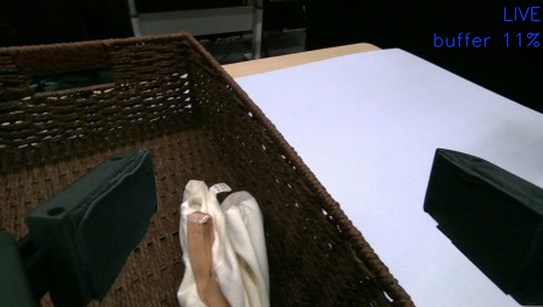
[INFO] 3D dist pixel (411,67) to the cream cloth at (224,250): 60.4 cm
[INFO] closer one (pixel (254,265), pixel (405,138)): Pixel (254,265)
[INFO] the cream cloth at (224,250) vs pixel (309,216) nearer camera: Pixel (309,216)
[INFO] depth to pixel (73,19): 138.4 cm
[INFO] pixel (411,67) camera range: 61.9 cm
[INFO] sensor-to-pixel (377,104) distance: 47.8 cm
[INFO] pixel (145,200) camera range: 8.4 cm
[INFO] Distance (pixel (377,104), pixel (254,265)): 38.3 cm
